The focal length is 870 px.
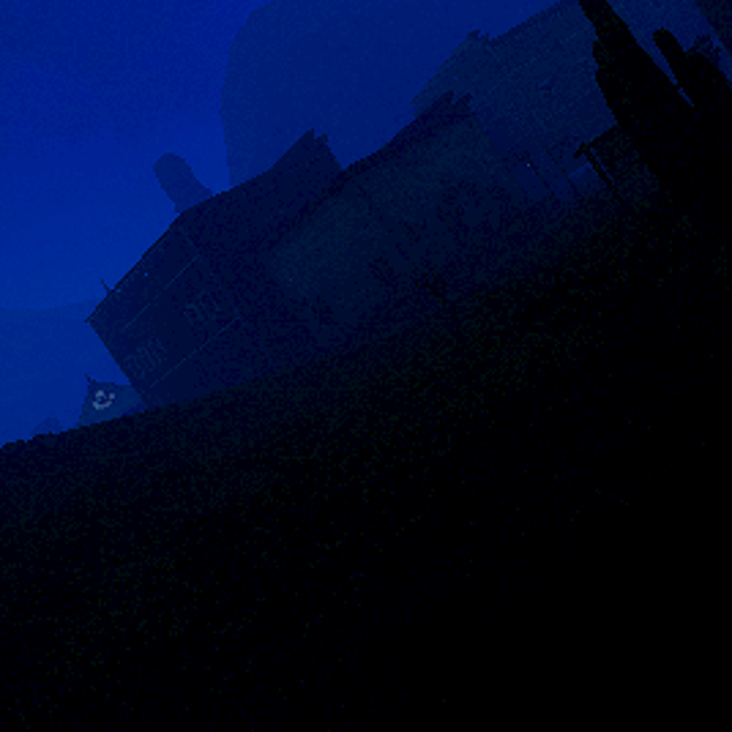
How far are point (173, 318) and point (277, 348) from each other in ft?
26.3

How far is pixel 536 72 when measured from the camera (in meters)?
57.3

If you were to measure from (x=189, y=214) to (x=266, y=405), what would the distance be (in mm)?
21661

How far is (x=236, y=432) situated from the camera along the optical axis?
97.1 ft

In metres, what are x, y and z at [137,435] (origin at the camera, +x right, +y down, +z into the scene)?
(-7.77, 2.24, 32.45)

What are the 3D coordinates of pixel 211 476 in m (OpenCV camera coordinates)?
(-4.11, 2.89, 25.50)

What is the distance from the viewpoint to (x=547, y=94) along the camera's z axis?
207 ft

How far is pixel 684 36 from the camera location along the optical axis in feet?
232

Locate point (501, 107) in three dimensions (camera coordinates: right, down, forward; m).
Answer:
(9.49, -18.21, 59.62)

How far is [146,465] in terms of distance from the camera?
2752cm

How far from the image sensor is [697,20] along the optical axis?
68685mm

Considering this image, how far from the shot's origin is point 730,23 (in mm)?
35362

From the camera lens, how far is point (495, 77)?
190ft

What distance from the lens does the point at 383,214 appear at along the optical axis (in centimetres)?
4125
